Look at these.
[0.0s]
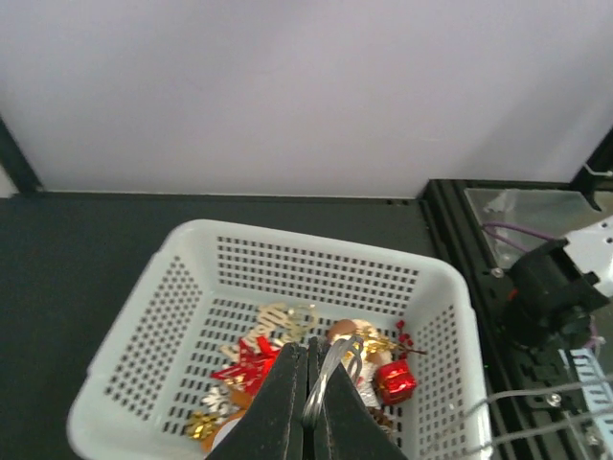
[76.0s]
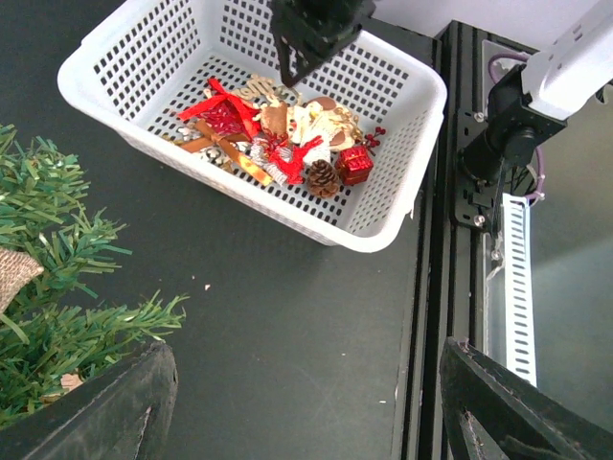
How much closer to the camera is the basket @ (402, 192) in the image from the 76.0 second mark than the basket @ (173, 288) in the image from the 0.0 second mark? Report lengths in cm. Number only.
6.0
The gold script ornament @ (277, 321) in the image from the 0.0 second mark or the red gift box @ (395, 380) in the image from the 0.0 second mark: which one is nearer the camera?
red gift box
